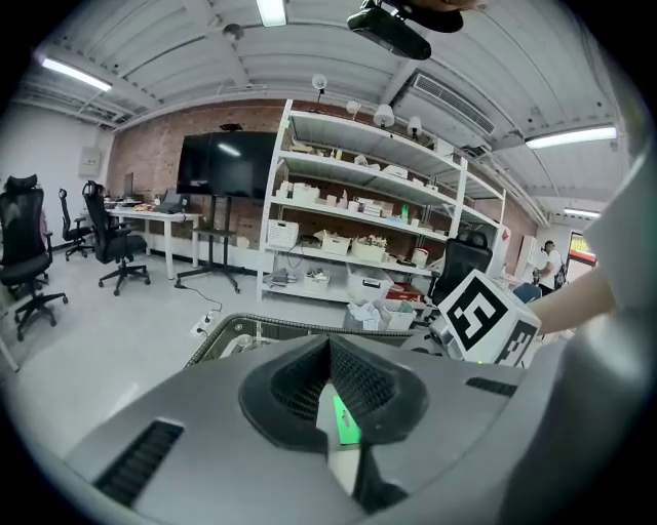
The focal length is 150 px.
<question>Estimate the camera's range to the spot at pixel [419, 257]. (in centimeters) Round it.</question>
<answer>161 cm</answer>
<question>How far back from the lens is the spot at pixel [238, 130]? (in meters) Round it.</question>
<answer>1.27 m</answer>
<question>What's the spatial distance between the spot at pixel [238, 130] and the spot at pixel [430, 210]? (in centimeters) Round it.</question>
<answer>262 cm</answer>
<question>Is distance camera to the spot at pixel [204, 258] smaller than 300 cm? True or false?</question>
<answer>true</answer>
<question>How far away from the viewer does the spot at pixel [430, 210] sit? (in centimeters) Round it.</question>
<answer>190 cm</answer>
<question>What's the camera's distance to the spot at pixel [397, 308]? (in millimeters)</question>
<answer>1549 mm</answer>
